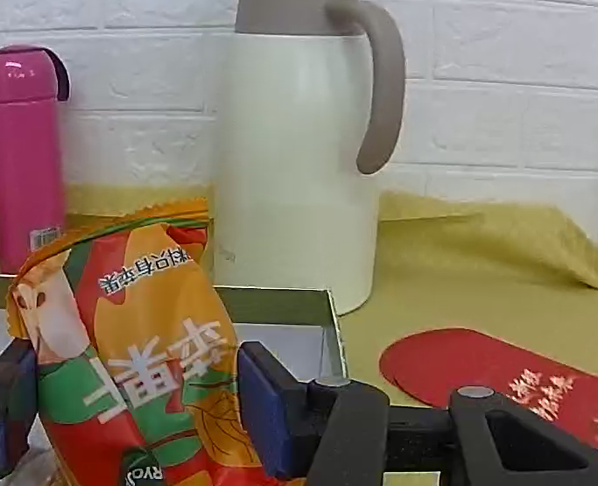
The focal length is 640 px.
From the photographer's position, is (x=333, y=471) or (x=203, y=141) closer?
(x=333, y=471)

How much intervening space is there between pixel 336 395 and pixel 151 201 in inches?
20.36

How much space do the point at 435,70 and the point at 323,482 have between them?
1.738 ft

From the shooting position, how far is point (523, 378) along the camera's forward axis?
415 millimetres

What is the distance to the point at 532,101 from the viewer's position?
22.26 inches

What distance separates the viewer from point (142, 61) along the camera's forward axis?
0.553 metres

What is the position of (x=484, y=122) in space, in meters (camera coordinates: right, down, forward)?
(0.172, -0.105, 0.573)

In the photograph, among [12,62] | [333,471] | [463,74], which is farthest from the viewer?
[463,74]

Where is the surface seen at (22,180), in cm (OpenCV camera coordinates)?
(-22.6, -5.0, 50.1)

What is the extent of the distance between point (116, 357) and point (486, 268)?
1.613 feet

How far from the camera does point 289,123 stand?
1.483 feet

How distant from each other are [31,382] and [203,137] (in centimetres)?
47.9

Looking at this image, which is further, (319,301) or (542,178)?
(542,178)

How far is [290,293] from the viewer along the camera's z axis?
0.377 m

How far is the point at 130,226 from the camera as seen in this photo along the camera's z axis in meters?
0.151

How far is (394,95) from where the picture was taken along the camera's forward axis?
16.14 inches

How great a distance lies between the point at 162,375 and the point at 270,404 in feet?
0.117

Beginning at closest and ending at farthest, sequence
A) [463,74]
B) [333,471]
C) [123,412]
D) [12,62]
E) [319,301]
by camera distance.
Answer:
[333,471] → [123,412] → [319,301] → [12,62] → [463,74]

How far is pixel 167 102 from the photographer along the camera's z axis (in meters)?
0.567

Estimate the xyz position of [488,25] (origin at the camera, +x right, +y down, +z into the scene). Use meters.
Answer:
(0.175, -0.185, 0.543)

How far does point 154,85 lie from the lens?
0.561 meters

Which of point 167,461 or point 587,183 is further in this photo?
point 587,183

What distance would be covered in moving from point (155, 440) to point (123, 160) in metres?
0.490
